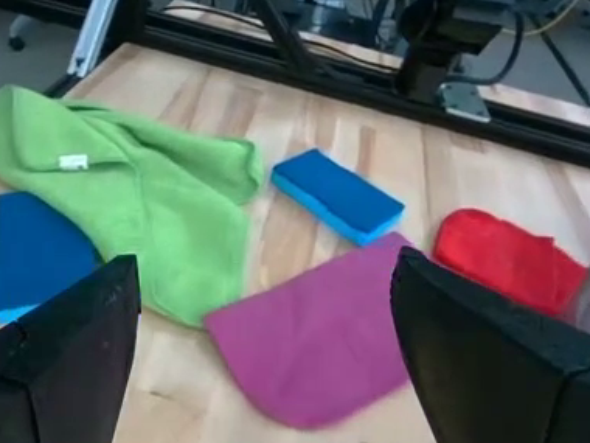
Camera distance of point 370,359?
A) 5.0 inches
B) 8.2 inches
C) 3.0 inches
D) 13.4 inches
D)
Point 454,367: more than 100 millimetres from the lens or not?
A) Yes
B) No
B)
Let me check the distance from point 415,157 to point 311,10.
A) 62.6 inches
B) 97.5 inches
B)
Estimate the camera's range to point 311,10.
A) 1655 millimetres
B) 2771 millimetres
B)
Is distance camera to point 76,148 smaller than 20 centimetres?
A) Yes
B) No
B)
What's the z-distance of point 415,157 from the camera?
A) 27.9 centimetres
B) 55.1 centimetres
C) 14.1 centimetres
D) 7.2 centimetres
B)
